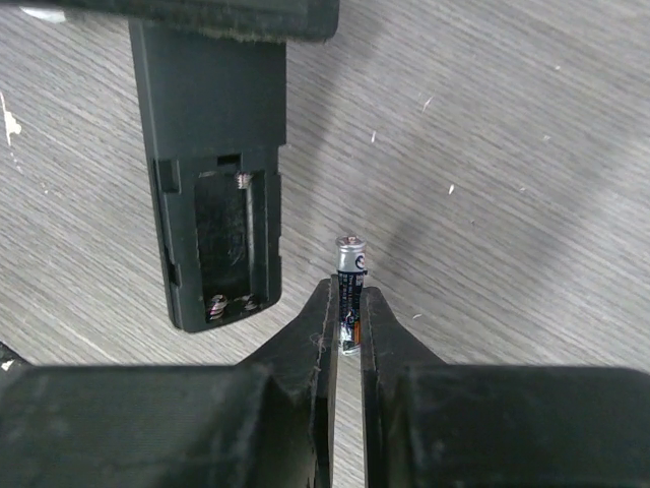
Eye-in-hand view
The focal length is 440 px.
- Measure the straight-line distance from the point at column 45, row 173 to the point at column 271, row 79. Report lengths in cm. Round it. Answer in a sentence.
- The point at column 271, row 79 lies at a distance from the point at column 45, row 173 of about 14 cm.
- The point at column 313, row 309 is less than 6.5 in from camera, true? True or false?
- True
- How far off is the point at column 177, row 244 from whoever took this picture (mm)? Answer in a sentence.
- In this image, the depth of the point at column 177, row 244 is roughly 120 mm.
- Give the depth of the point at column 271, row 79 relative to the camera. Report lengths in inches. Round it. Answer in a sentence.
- Looking through the camera, the point at column 271, row 79 is about 5 in away.
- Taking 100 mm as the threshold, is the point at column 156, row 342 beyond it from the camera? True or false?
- True
